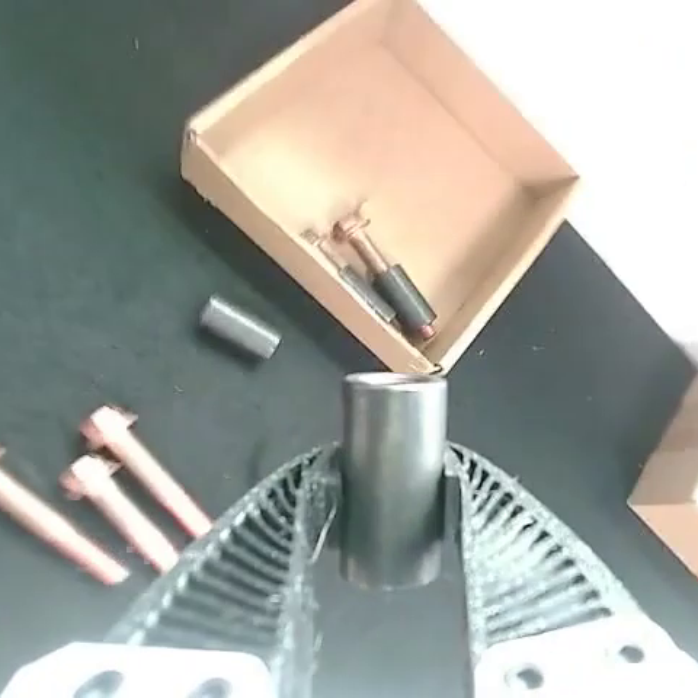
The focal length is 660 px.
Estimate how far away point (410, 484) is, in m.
0.119
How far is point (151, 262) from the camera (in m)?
0.318
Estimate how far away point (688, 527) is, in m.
0.377
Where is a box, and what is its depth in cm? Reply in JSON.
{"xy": [372, 115], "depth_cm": 36.1}
